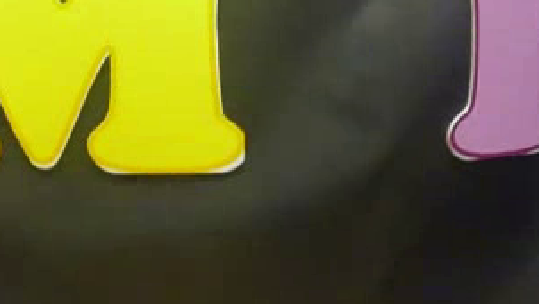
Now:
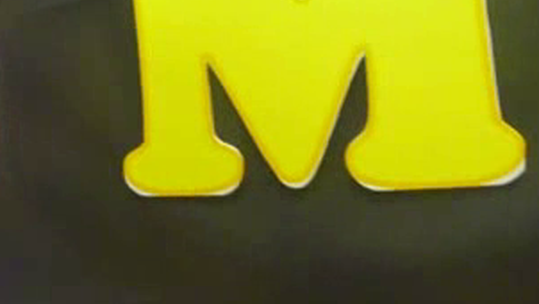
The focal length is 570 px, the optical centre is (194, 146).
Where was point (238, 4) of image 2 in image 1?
[9, 6]
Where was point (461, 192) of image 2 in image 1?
[188, 178]
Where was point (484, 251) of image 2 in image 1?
[206, 232]
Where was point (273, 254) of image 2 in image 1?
[22, 231]
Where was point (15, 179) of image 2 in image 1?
out of view
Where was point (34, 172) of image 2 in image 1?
out of view
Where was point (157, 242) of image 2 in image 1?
out of view
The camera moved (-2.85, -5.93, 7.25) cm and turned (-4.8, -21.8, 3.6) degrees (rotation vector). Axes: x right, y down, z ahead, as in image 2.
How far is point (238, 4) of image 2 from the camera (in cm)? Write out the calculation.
Match in image 1: (9, 6)
Lens distortion: too large to triangulate
Estimated depth ≈ 48.0 cm
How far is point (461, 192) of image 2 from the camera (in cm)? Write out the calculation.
Match in image 1: (188, 178)
Lens distortion: too large to triangulate
Estimated depth ≈ 43.8 cm
